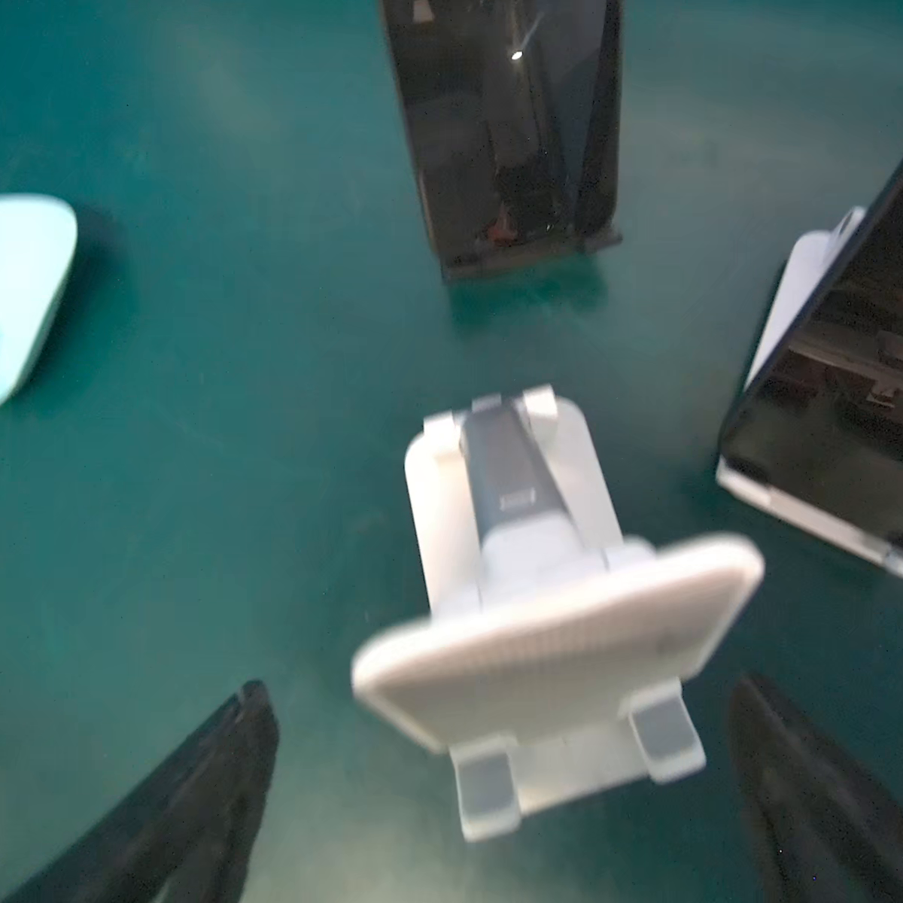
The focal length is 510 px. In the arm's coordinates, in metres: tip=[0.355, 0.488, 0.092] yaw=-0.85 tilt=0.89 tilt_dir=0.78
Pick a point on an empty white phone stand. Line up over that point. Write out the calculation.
Empty white phone stand: pixel (546, 610)
Where the gripper would land: (485, 703)
Offset right in the image ≈ 0.010 m
Offset up in the image ≈ 0.013 m
Image right, in the arm's axes = (cos(yaw), sin(yaw)) = (cos(-0.85), sin(-0.85)) = (0.660, -0.751)
Image up, in the arm's axes = (-sin(yaw), cos(yaw)) = (0.751, 0.660)
Move = offset right * image right + offset up * image up = 0.010 * (0.660, -0.751) + 0.013 * (0.751, 0.660) = (0.016, 0.001) m
New position = tip + move = (0.355, 0.488) + (0.016, 0.001) = (0.371, 0.489) m
Length of the move = sqrt(0.016^2 + 0.001^2) = 0.016 m
Already lined up (within 0.02 m)? 0.016 < 0.02, so yes
